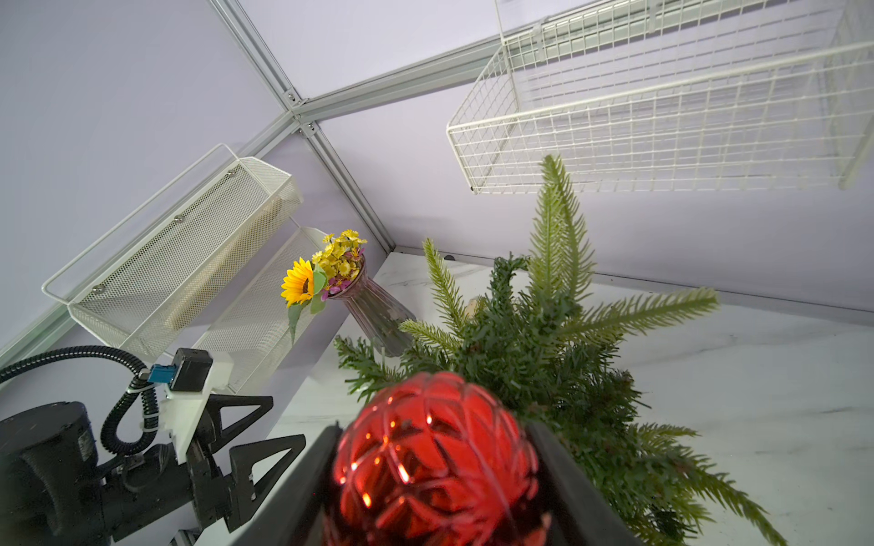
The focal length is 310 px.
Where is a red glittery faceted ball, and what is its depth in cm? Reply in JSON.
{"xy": [405, 482], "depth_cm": 6.6}
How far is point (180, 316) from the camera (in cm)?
43.9
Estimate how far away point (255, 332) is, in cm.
61.2
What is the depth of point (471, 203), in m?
0.630
